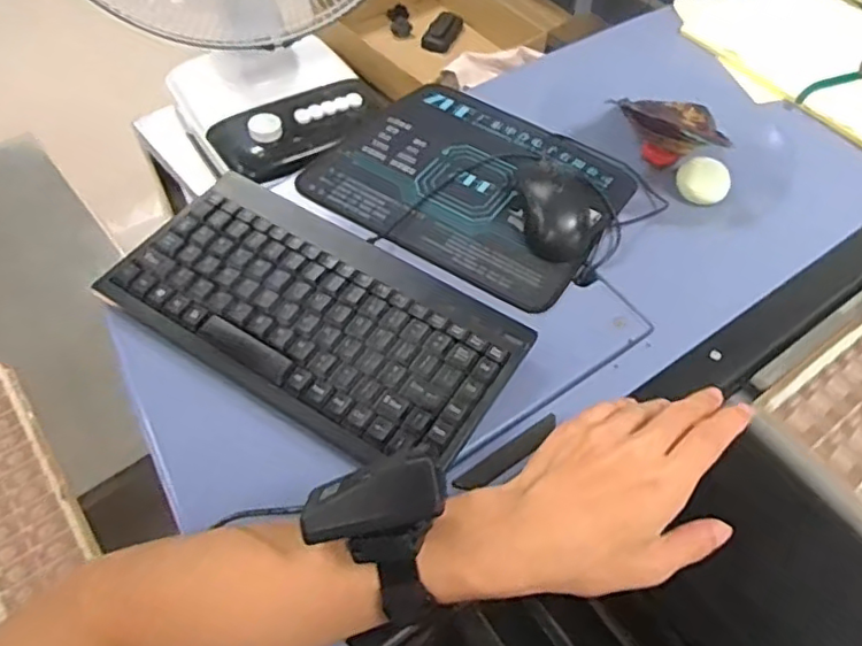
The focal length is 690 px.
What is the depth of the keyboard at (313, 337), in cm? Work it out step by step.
Edges: (149, 236), (484, 416)
Actual size ~ 27.8 cm
Size in the image = sqrt((484 - 149)**2 + (416 - 236)**2) = 380 px
Distance = focal length * actual size / size in the image = 690 * 27.8 / 380 = 50.5 cm
